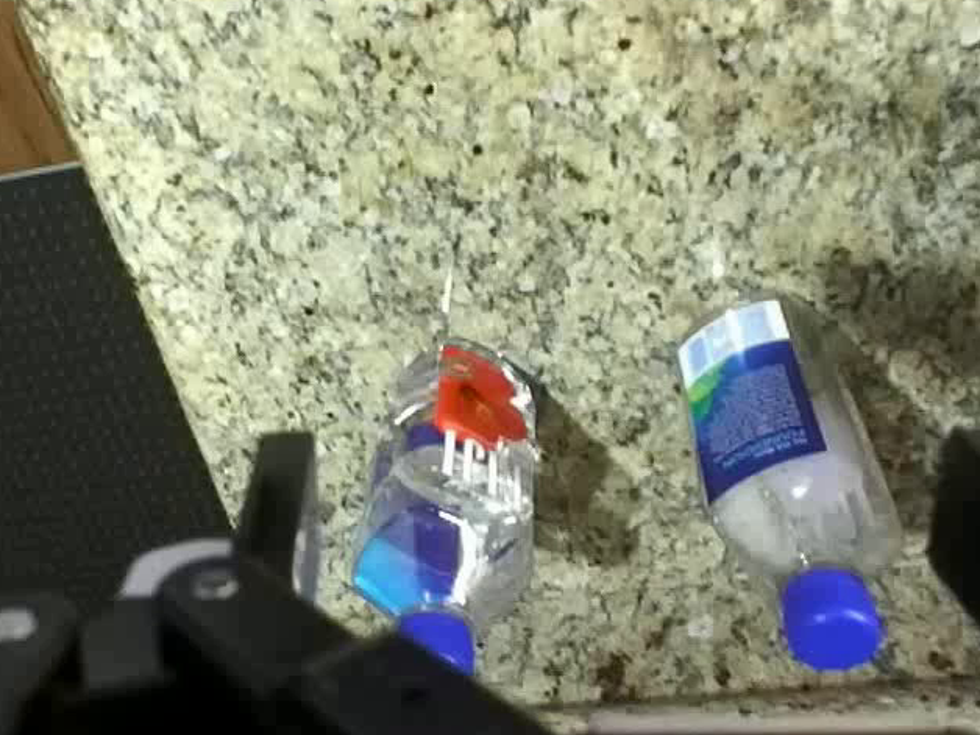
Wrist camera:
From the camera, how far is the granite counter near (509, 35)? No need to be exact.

0.46 metres

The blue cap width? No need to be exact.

0.03 metres

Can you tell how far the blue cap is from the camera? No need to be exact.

0.38 metres

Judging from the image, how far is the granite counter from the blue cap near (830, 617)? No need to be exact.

0.25 metres

